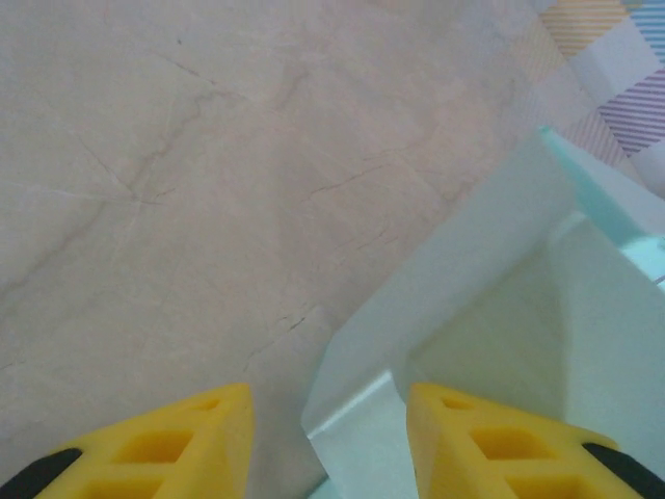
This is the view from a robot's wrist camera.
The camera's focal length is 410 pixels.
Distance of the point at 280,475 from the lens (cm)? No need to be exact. 13 cm
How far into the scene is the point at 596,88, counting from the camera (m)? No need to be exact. 0.62 m
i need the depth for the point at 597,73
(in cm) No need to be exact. 61 cm
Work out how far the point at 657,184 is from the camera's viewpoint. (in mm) 591 mm
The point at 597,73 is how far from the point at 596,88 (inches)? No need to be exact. 1 in
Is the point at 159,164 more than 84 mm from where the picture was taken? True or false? true
